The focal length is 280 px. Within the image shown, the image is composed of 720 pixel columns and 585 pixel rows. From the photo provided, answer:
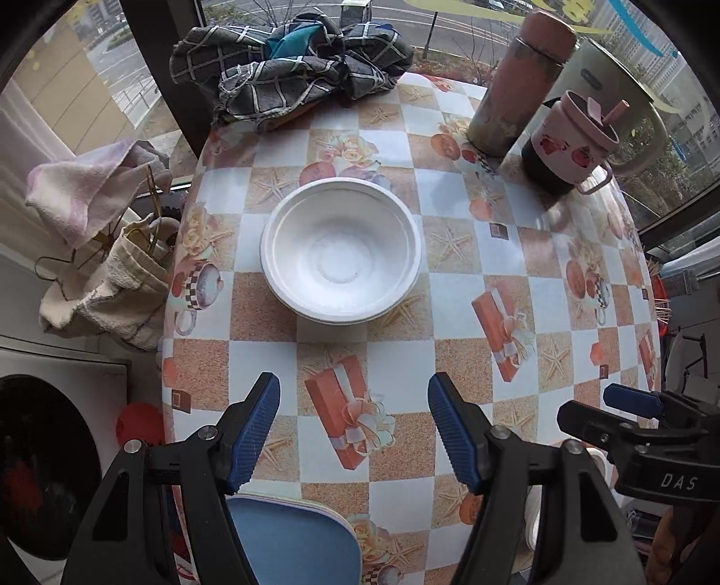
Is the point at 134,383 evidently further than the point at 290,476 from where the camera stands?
Yes

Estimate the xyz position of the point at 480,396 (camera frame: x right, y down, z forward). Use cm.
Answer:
(11.9, 8.4, 23.1)

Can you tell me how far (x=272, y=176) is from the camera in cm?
26.8

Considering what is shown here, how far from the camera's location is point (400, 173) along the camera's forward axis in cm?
27.9

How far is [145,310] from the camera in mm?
329

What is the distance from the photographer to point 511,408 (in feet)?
0.757

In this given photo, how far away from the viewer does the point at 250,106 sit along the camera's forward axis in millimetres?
216

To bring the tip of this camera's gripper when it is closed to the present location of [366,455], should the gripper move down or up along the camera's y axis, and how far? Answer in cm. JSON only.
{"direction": "down", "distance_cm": 9.4}

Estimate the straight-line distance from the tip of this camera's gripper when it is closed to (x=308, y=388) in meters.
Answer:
0.108

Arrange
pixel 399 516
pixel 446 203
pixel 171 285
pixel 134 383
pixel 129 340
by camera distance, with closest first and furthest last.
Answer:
1. pixel 399 516
2. pixel 171 285
3. pixel 446 203
4. pixel 129 340
5. pixel 134 383

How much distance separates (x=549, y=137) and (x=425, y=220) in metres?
0.207

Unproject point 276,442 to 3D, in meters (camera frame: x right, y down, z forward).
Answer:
(-0.067, 0.118, 0.214)

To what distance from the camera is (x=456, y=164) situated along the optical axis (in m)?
0.289

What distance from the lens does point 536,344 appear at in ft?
0.808

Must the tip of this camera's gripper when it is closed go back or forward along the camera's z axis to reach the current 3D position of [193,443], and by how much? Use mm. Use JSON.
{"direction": "back", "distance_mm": 64}

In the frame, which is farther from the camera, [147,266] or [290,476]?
[147,266]

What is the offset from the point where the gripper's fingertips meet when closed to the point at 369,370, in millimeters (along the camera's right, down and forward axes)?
(13, 19, 102)

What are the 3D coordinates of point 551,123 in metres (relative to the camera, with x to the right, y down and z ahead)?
(0.237, -0.220, 0.212)

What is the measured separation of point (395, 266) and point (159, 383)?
0.824 metres

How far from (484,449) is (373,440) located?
0.557 feet

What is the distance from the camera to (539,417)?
22.9cm

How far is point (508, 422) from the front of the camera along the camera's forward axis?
22.7 cm

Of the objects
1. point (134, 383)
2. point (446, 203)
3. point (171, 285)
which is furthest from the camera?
point (134, 383)

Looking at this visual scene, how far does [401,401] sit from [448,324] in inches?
3.22

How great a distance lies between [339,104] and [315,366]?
0.332 m

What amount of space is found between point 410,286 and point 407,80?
0.367 metres

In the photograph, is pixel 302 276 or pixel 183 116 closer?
pixel 302 276
